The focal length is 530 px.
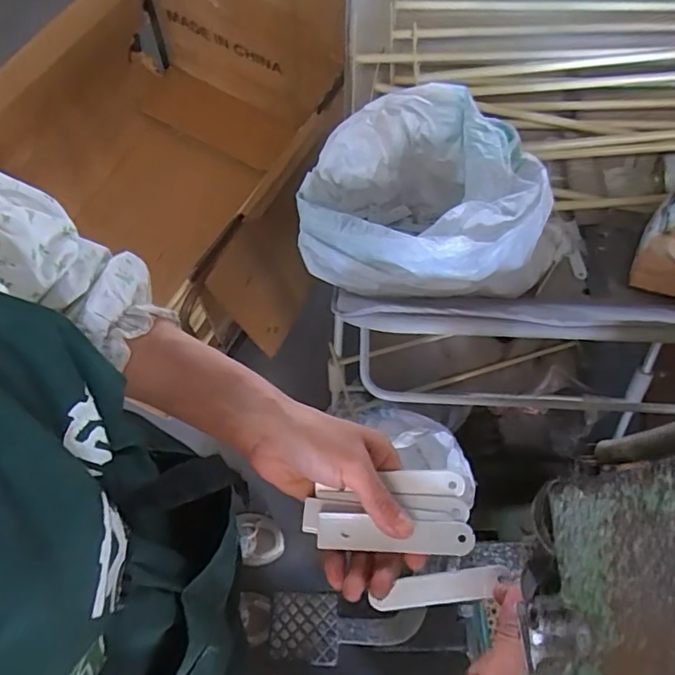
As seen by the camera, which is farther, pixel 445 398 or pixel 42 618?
pixel 445 398

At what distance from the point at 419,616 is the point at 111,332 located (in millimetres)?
960

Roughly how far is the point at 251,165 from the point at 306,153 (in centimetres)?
43.4

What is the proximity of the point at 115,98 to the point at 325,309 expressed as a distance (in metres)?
0.986

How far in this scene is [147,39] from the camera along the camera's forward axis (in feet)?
4.974

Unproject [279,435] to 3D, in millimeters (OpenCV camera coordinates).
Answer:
(-37, 61, 332)

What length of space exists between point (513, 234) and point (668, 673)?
1.587 feet

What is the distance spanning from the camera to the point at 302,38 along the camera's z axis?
128.0 centimetres

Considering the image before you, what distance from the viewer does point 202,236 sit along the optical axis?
1.650 m

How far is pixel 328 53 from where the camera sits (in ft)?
4.248

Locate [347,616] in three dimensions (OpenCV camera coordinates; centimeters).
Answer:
(2.1, 58.9, 111.6)

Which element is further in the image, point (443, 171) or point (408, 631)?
point (408, 631)

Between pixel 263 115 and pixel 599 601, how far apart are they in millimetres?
1567

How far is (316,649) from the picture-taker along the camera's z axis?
1106mm

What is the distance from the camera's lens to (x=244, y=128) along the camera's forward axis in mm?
1524

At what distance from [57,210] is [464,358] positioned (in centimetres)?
109.0

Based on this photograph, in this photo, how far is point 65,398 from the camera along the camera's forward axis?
276mm

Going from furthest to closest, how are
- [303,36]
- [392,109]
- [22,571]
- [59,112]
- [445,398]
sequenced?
[59,112] → [303,36] → [445,398] → [392,109] → [22,571]

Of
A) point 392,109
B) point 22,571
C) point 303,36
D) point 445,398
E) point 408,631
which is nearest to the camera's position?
point 22,571

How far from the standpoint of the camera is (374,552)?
33.6 cm

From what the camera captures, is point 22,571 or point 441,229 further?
point 441,229

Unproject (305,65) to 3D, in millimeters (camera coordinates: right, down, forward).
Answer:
(-80, -688, 1339)

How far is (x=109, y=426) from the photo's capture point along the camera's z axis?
31.8 centimetres
